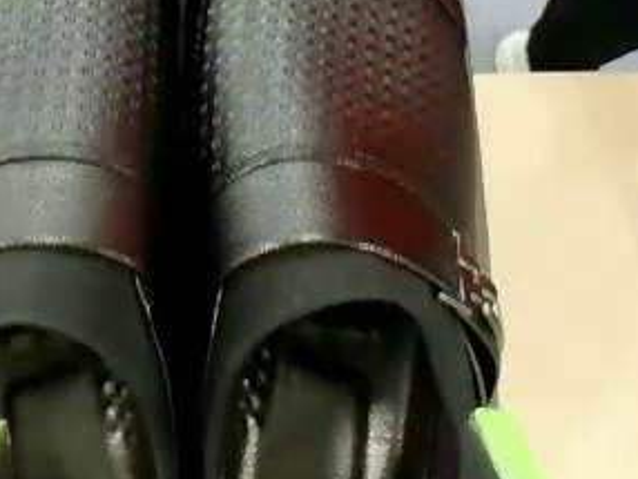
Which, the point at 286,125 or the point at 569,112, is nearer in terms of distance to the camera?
the point at 286,125

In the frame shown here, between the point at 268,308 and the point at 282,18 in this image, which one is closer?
the point at 268,308

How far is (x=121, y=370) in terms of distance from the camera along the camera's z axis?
0.147 metres

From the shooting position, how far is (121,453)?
0.156 m

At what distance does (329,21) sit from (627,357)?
252mm

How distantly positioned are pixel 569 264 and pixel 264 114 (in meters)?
0.236

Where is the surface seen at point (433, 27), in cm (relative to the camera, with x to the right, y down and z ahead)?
(2.9, -5.2, 19.5)

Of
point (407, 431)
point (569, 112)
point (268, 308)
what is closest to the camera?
point (268, 308)

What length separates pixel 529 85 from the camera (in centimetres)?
38.8

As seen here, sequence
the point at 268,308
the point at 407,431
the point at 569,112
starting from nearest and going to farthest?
the point at 268,308 < the point at 407,431 < the point at 569,112

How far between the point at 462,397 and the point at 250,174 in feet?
0.211

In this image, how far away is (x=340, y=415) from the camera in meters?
0.175

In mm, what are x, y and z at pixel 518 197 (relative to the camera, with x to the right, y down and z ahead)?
(94, -19, 372)

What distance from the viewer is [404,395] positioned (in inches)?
6.87

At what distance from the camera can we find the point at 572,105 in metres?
0.390

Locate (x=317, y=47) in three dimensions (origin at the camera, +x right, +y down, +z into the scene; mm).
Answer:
(0, -43, 180)

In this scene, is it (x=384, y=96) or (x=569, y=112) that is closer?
(x=384, y=96)

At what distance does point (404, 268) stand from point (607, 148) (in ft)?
0.873

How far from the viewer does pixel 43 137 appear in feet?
0.521

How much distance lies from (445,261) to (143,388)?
6.7cm

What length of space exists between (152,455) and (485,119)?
27.1cm

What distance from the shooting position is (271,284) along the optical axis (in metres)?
0.155

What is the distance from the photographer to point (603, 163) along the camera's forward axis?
384 mm
